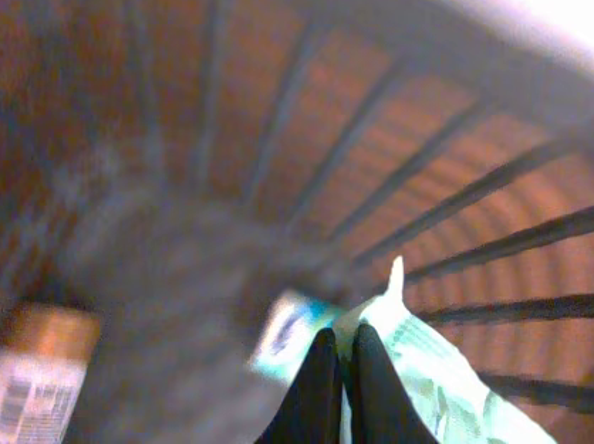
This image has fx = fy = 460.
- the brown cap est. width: 1 inch
